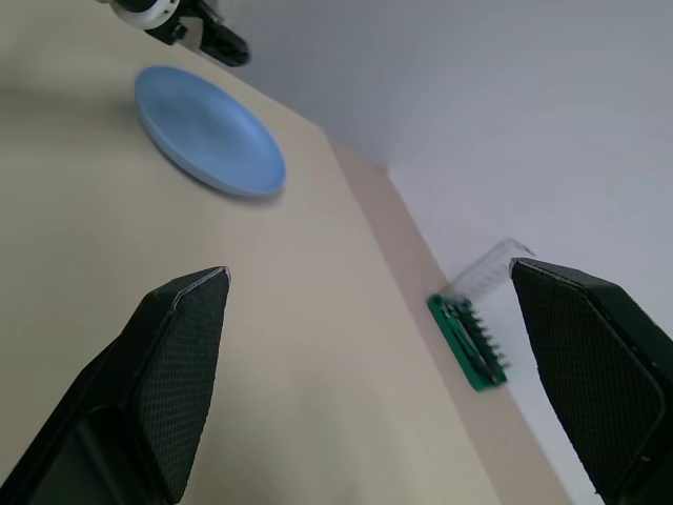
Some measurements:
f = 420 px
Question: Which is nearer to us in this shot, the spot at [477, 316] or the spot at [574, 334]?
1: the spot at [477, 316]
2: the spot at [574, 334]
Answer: 2

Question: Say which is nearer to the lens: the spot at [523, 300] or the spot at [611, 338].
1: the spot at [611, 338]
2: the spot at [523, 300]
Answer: 1

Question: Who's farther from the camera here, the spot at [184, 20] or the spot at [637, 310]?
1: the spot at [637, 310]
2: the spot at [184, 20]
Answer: 2

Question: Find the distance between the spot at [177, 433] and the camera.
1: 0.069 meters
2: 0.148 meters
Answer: 1

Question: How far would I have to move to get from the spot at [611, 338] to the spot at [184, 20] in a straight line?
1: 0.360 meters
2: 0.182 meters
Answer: 1

